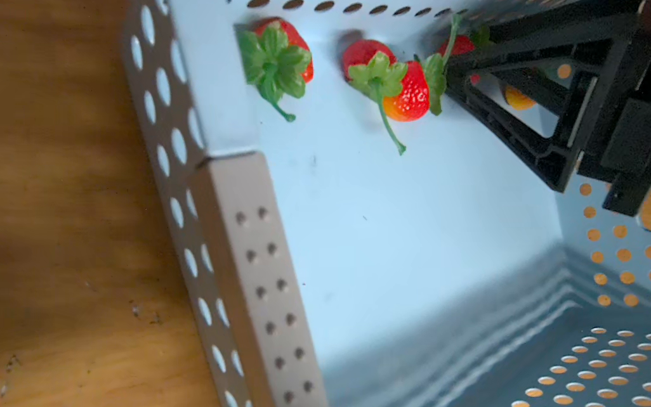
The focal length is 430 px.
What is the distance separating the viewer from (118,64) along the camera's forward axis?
14.7cm

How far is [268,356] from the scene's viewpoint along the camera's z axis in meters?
0.082

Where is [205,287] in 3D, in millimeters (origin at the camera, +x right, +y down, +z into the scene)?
(-37, 25, 127)

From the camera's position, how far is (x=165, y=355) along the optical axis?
140 mm

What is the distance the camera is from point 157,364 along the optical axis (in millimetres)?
138

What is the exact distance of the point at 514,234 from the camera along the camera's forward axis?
27.9 cm

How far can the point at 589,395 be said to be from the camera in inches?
8.91

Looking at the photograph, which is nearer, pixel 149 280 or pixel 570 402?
pixel 149 280

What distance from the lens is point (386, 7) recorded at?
0.621 ft

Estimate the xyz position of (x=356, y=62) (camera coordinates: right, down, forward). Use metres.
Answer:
(0.013, -0.056, 0.195)

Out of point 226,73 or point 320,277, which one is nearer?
point 226,73

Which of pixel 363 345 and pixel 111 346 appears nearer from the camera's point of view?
pixel 111 346

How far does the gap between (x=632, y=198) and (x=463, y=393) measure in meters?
0.119

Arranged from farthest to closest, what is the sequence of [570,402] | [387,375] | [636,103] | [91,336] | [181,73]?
[570,402] > [387,375] > [636,103] > [91,336] > [181,73]

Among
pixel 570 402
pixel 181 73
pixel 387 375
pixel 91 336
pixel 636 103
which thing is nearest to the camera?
pixel 181 73

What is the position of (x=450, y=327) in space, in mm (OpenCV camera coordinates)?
(67, 64, 228)

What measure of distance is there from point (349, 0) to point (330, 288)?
108mm

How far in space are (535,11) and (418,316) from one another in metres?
0.159

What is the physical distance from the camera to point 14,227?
0.121m

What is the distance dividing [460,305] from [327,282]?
0.307ft

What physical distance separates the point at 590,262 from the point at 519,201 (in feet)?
0.245

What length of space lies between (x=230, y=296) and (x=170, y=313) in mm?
69

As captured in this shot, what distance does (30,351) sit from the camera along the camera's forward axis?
0.385ft
